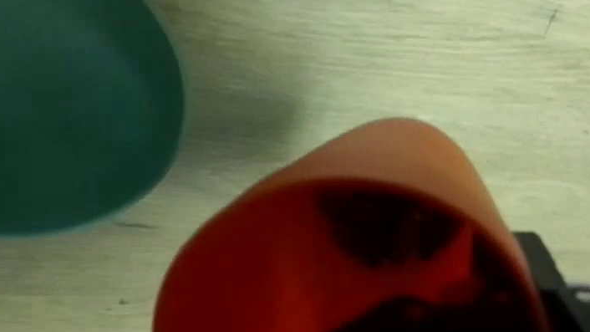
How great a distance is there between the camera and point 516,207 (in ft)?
1.442

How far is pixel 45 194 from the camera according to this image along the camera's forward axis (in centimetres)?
31.2

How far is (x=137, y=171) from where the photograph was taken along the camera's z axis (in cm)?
30.5

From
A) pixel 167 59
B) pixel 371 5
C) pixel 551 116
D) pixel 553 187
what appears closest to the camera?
pixel 167 59

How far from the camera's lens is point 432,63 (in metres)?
0.360

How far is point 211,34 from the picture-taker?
13.05 inches

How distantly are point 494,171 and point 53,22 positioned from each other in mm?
279

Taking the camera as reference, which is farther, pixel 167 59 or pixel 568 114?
pixel 568 114

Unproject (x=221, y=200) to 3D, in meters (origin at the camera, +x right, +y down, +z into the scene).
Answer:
(-0.045, 0.022, 0.392)

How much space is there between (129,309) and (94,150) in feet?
0.484

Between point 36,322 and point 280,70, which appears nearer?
point 280,70

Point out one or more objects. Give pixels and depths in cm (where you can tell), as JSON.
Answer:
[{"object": "bowl", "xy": [11, 98], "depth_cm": 31.5}, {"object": "cup", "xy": [246, 289]}]

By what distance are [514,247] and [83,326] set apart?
37.3 cm

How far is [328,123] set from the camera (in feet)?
1.221

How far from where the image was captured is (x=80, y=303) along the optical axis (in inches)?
16.50

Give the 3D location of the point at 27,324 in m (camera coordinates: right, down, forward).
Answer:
(-0.172, 0.104, 0.421)

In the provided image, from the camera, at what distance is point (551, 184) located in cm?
43.2

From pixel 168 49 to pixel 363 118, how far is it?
0.141 metres
